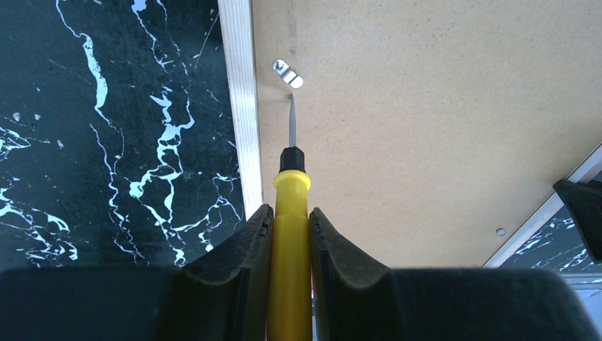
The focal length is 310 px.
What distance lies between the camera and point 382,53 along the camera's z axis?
0.611ft

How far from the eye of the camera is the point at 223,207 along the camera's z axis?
28.8 centimetres

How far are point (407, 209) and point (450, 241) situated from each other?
0.357 feet

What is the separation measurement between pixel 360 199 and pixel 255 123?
13.5 cm

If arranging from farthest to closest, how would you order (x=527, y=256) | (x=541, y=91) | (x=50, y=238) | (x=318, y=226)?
(x=527, y=256), (x=50, y=238), (x=541, y=91), (x=318, y=226)

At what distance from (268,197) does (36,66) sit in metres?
0.177

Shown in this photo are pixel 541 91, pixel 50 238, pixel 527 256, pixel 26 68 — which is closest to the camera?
pixel 26 68

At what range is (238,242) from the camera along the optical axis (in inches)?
3.77

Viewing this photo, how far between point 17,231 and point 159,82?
0.723ft

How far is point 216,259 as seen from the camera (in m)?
0.082

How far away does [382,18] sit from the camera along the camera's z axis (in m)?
0.171

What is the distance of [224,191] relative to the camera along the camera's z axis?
273 millimetres

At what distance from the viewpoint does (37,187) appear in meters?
0.243

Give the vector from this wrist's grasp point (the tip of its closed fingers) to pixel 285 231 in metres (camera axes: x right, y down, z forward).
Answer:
(-0.001, 0.004, -0.034)

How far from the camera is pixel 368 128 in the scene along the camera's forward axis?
8.95 inches

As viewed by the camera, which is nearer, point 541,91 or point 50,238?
point 541,91

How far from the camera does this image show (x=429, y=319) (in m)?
0.031

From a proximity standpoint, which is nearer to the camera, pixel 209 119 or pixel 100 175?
pixel 209 119

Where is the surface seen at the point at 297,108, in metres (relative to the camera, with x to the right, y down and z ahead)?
(0.002, -0.044, 0.207)

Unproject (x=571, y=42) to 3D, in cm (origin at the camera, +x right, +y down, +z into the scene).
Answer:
(17.8, -8.4, 19.6)

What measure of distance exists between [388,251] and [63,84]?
34.6 cm

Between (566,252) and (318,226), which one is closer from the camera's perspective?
(318,226)

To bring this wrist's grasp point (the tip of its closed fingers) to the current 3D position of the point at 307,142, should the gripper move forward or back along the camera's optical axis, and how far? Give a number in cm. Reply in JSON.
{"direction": "forward", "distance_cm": 8.1}

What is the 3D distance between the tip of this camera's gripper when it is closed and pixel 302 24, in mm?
102

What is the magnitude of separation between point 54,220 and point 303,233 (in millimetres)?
277

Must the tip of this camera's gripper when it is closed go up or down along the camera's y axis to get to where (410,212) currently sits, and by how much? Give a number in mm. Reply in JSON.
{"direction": "down", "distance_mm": 22}

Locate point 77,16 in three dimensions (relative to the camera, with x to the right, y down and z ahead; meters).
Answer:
(-0.115, -0.083, 0.161)
